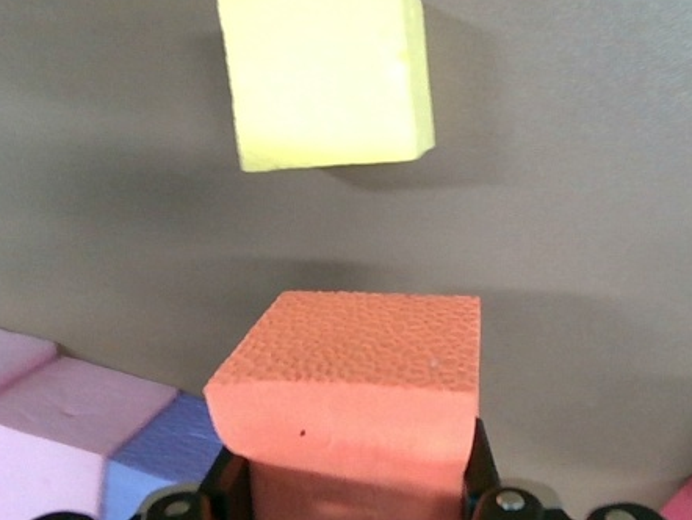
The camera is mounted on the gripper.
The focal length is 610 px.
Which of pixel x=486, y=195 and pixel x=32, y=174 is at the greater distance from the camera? pixel x=32, y=174
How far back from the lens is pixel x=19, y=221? 0.304 m
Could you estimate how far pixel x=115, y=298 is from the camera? 0.302 m
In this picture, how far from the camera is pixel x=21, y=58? 0.283 m
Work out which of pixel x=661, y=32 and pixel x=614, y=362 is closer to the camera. pixel x=661, y=32
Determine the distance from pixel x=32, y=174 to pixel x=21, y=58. 0.053 m
